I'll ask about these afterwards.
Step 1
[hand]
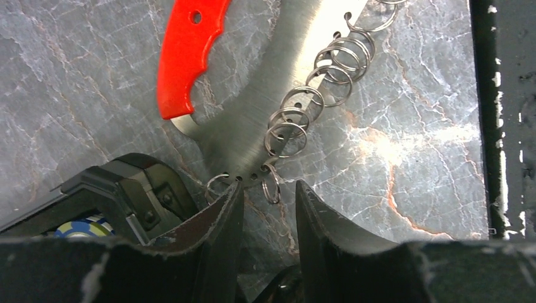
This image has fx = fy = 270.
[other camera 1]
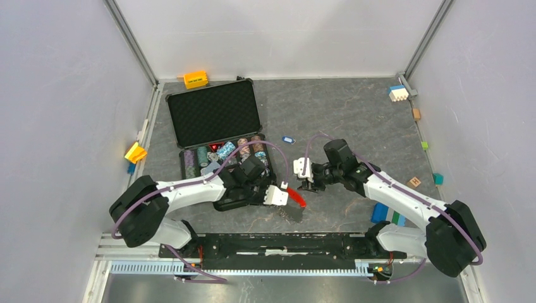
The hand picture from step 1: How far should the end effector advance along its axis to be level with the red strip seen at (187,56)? around 5.5 cm
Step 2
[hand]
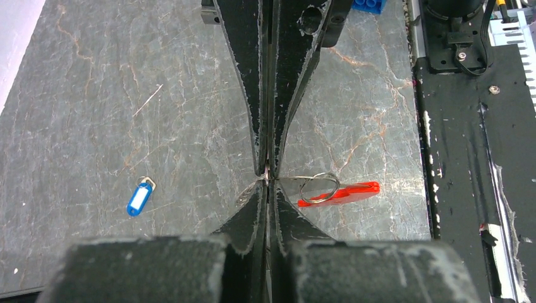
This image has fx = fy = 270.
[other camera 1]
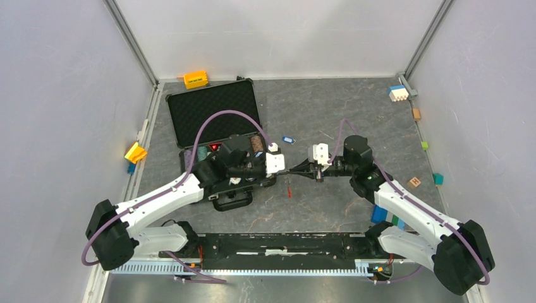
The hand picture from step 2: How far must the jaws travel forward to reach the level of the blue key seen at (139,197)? around 11.1 cm
